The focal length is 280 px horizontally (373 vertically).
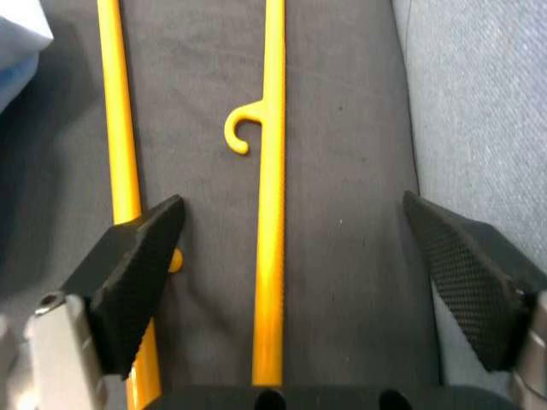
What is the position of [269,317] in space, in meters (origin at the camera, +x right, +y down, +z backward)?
(-0.001, 0.035, -0.118)

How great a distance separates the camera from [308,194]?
0.471ft

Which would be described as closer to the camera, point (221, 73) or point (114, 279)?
point (114, 279)

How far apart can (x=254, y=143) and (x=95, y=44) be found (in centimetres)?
8.9

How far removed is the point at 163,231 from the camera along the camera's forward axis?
0.340 ft

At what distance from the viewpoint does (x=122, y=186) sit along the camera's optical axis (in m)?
0.119

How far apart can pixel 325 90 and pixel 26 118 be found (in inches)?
5.88

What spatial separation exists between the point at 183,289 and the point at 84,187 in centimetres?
5.7

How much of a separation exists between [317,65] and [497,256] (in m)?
0.117

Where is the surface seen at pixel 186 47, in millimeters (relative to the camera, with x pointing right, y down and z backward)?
(-46, -65, -150)

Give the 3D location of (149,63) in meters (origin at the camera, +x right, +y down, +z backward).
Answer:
(-0.064, -0.056, -0.144)

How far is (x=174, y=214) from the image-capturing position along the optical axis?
114 millimetres

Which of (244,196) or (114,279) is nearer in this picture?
(114,279)

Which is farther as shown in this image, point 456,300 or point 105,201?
point 105,201

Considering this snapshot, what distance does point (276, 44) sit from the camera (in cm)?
15.0

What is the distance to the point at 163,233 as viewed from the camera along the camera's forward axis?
104mm

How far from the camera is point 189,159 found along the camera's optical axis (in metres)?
0.136

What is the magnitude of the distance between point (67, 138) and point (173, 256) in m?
0.066

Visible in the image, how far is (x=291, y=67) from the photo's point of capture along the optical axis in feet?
0.521

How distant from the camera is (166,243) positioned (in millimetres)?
105

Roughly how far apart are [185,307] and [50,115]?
0.093 meters
